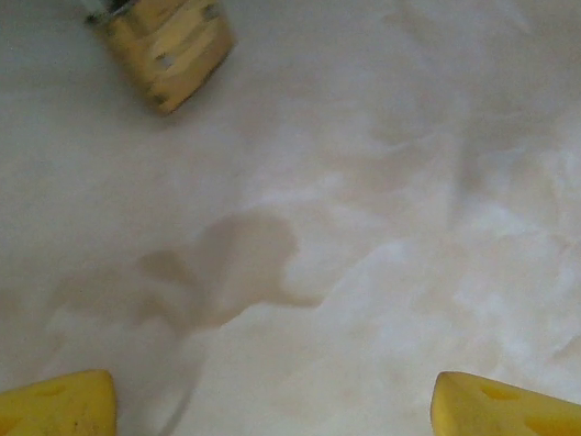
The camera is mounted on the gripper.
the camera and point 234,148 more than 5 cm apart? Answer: yes
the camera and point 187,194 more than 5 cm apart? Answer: yes
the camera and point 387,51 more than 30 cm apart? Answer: no
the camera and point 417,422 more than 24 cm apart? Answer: no
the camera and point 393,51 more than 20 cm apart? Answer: no
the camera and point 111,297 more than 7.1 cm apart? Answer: yes
